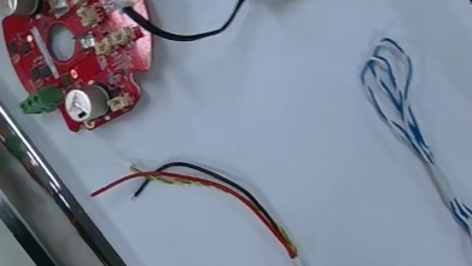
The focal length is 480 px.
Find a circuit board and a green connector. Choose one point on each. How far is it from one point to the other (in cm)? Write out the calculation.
Circuit board: pixel (75, 29), depth ≈ 23.1 cm
Green connector: pixel (47, 99), depth ≈ 24.0 cm
Difference in the image plane ≈ 3.7 cm
Depth difference = 24.0 − 23.1 = 0.9 cm
Straight-line distance = √(difference in the image plane² + depth difference²) = √(3.7² + 0.9²) = 3.8 cm
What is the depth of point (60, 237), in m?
0.249
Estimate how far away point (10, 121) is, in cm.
26.2
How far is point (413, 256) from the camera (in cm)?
22.3
